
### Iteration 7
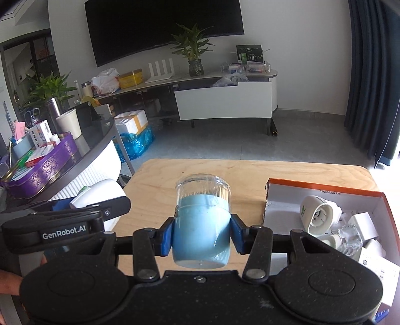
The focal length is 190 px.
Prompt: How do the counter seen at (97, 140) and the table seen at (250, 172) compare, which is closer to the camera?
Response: The table


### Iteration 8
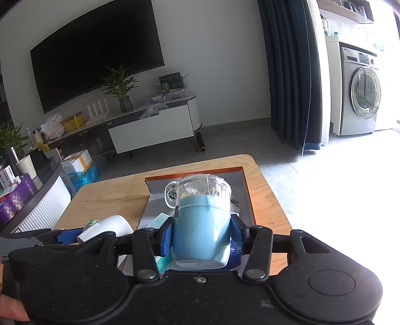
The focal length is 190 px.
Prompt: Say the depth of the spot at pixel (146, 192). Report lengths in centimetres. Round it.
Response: 47 centimeters

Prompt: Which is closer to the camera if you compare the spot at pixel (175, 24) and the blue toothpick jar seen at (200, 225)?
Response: The blue toothpick jar seen at (200, 225)

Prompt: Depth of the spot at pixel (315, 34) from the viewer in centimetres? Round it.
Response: 77 centimeters

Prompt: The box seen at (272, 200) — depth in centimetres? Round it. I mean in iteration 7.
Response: 31 centimeters

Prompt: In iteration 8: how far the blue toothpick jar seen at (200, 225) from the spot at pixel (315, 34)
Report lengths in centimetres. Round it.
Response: 136 centimeters

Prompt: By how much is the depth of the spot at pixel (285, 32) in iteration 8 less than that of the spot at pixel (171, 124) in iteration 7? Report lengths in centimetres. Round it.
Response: 77 centimeters

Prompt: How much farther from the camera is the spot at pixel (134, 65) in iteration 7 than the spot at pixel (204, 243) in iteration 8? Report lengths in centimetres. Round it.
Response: 132 centimeters

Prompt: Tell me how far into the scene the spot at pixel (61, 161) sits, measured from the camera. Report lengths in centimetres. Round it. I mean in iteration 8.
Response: 128 centimeters

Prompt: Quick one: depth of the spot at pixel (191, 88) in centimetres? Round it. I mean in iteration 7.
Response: 117 centimeters

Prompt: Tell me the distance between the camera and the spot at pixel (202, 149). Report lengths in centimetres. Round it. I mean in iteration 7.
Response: 125 centimeters

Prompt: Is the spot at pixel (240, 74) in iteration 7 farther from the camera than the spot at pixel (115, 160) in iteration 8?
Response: Nope

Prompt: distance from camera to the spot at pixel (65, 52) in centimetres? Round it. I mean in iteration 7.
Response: 137 centimeters

